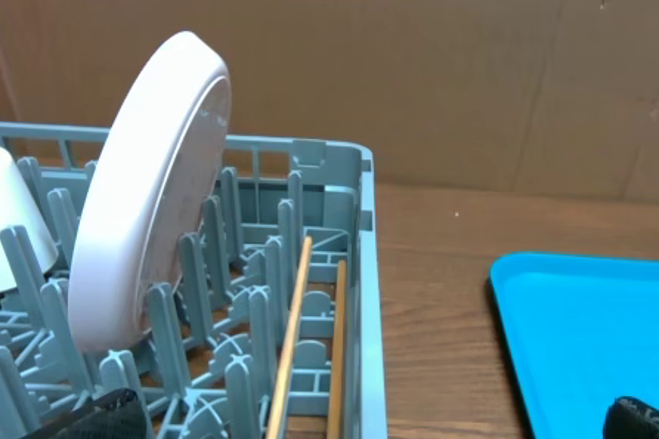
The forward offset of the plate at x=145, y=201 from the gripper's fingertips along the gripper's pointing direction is 115 mm.
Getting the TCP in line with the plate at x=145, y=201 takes 95 mm to the left and 2 mm up.
